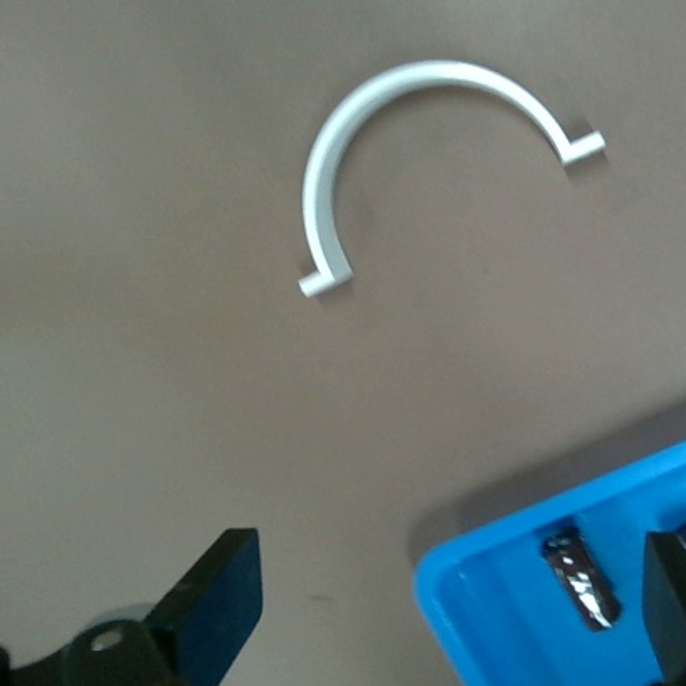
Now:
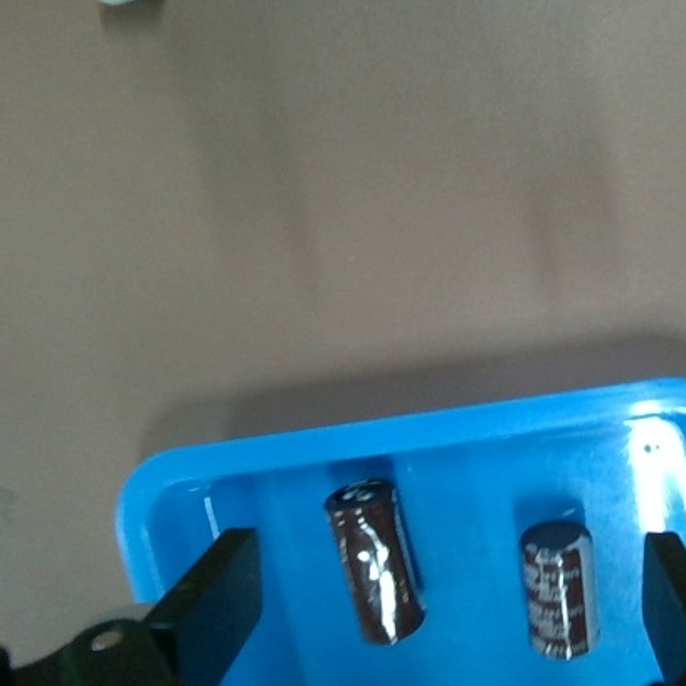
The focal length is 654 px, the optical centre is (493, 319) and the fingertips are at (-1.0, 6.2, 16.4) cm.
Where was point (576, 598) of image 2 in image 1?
out of view
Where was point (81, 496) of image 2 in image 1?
[378, 591]
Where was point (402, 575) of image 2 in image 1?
[599, 585]
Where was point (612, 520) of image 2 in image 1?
out of view
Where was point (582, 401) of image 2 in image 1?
[684, 448]
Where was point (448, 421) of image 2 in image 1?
[604, 484]
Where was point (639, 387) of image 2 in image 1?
out of view
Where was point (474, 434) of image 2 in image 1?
[621, 487]
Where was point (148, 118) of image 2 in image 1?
[362, 348]
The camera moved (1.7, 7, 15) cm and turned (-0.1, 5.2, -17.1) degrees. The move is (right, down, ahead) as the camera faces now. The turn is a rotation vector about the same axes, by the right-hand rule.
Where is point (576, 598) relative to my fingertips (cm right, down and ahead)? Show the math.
Same point in image 1: out of view, so can't triangulate
Depth by eye ≈ 25.7 cm
Right of the camera = (x - centre x) × depth / focal length = (576 - 493) × 25.7 / 654 = 3.3 cm
Down from the camera = (y - centre y) × depth / focal length = (598 - 319) × 25.7 / 654 = 11.0 cm
From the fingertips = (right, down, depth) - fingertips = (3.3, 11.0, 25.7) - (-1.0, 6.2, 16.4) = (4.3, 4.8, 9.3) cm
Is that point where the fingertips would close? no
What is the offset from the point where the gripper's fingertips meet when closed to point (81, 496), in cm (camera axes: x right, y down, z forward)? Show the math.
Same point in image 1: (378, 591)
Lens distortion: small
With the camera's turn undone = (378, 591) rotated by (0.1, -5.2, 17.1) degrees = (239, 541)
Parallax in x = 239 - 81 = 158 px
Pixels from centre = 239 - 493 = -254 px
Depth = (focal length × move right - pixels from centre × move ahead) / parallax = (654 × 1.7 - (-254) × 15) / 158 = (1111.8 - (-3810)) / 158 = 4921.8 / 158 = 31.2 cm
Right of the camera ≈ -19.9 cm
Down from the camera ≈ 8.5 cm
From the fingertips = (right, down, depth) - fingertips = (-19.9, 8.5, 31.2) - (-1.0, 6.2, 16.4) = (-18.9, 2.3, 14.8) cm
Is that point where the fingertips would close? no
